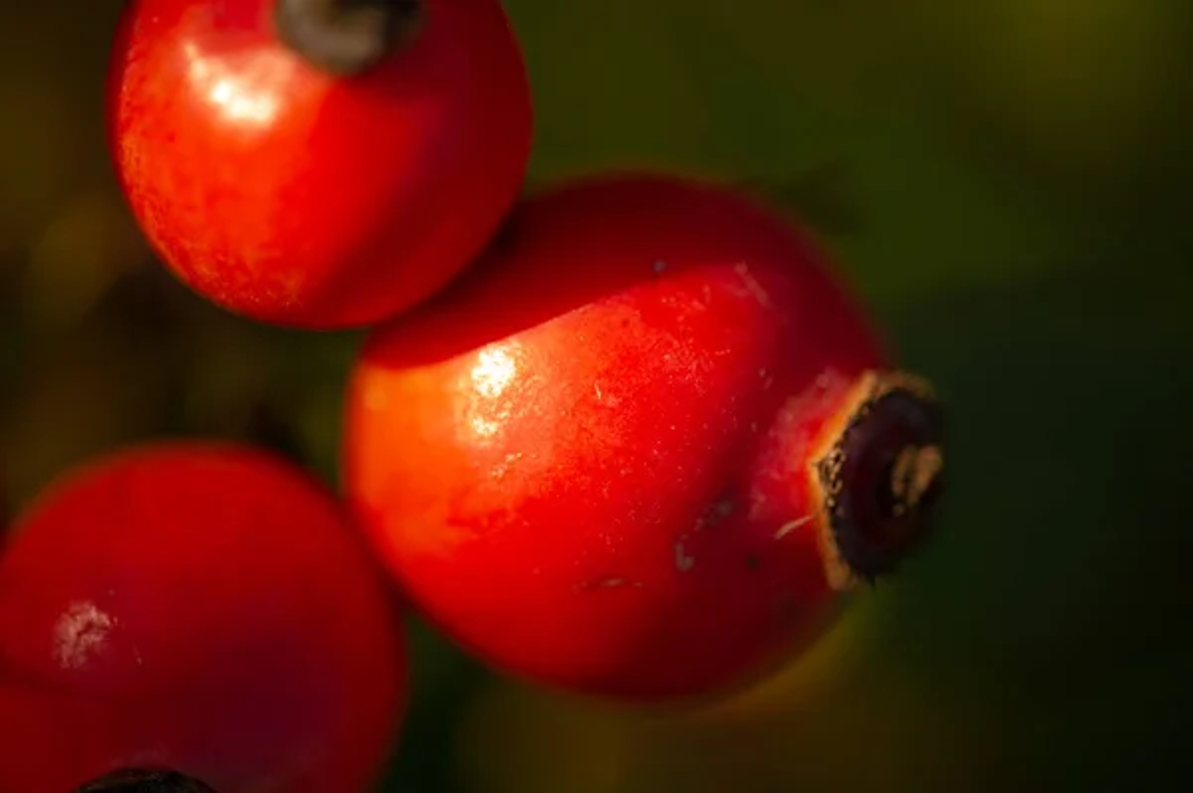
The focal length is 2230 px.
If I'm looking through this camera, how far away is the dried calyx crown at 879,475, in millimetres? Roughly 53 millimetres.
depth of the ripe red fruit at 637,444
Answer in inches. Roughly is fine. Depth: 2 inches.
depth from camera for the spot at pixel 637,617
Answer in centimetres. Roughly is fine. It's roughly 5 centimetres from the lens.
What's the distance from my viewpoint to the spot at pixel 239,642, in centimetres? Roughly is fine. Maybe 5 centimetres.
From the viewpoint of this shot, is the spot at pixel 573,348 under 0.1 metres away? yes
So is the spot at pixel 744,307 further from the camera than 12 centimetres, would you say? no
